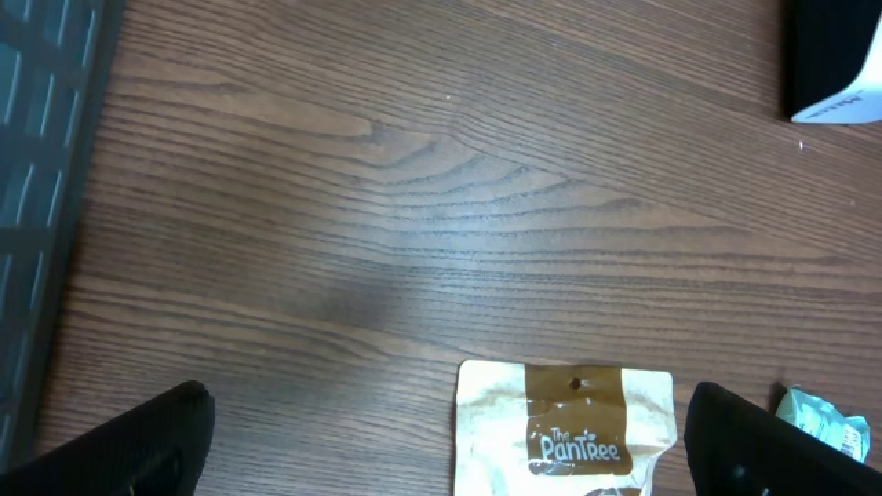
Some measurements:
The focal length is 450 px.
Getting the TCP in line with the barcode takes 0.303 m to the right and 0.195 m down.
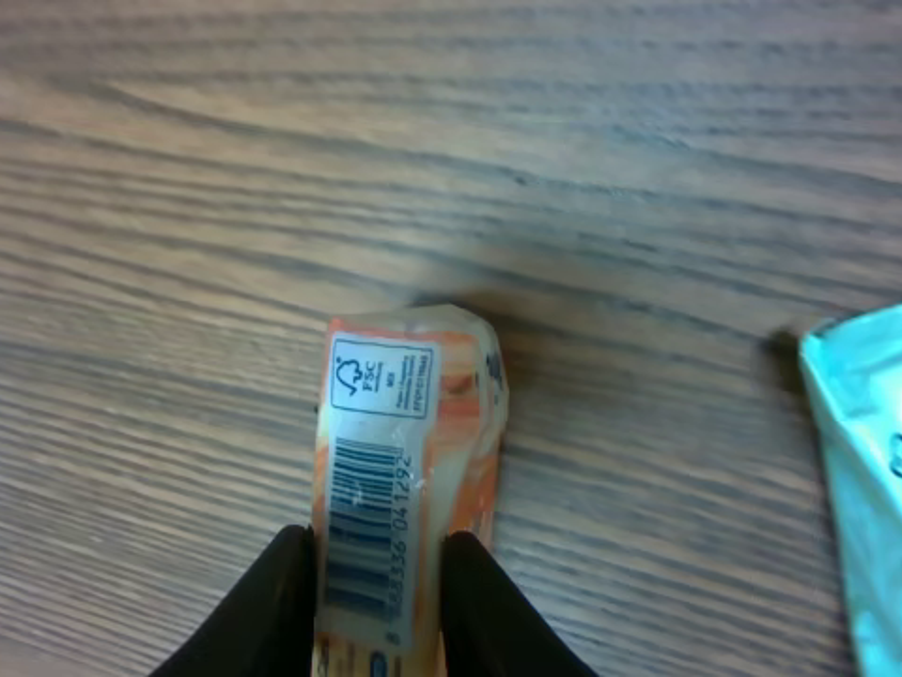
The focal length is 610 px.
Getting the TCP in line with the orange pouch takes 0.004 m to the right and 0.025 m up.
